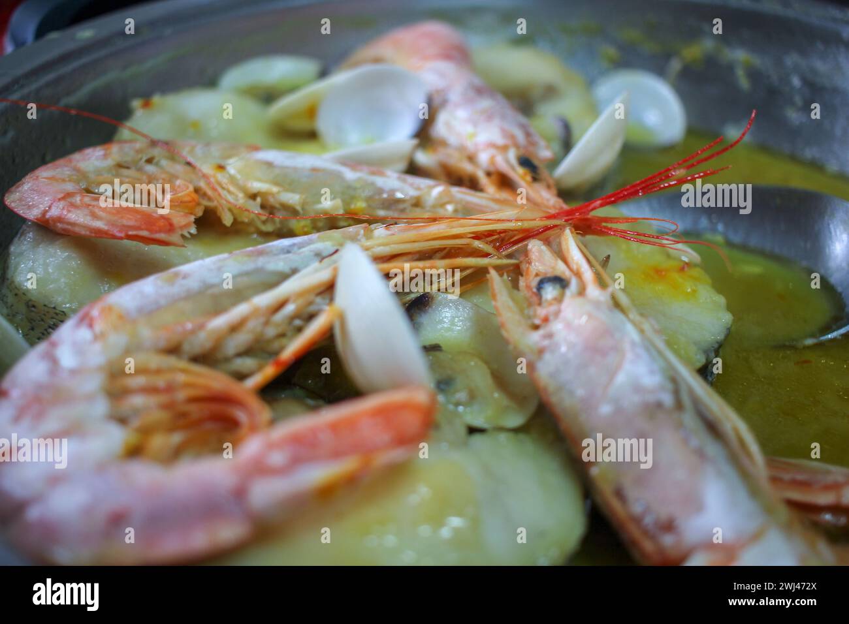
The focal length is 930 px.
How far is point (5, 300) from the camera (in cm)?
19.9
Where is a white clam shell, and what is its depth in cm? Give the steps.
Position in the image: (355, 106)
Edges: (268, 115), (426, 98)
Span in pixels = √((426 - 268)² + (115 - 98)²) = 159 px
Physical span ≈ 4.5 cm
Depth = focal length · physical span / span in pixels = 930 · 4.5 / 159 = 26.3 cm
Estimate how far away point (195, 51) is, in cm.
27.9
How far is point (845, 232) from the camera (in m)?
0.238
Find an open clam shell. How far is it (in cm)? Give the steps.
Position in the image: (595, 149)
Edges: (565, 190), (627, 93)
Span in pixels = √((627 - 565)² + (190 - 93)²) = 115 px
Physical span ≈ 3.0 cm
Depth = focal length · physical span / span in pixels = 930 · 3.0 / 115 = 24.3 cm
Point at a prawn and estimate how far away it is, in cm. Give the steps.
Position in the image: (645, 406)
Edges: (523, 259), (760, 562)
Span in pixels = √((760 - 523)² + (562 - 259)²) = 385 px
Physical span ≈ 6.8 cm
Depth = focal length · physical span / span in pixels = 930 · 6.8 / 385 = 16.4 cm
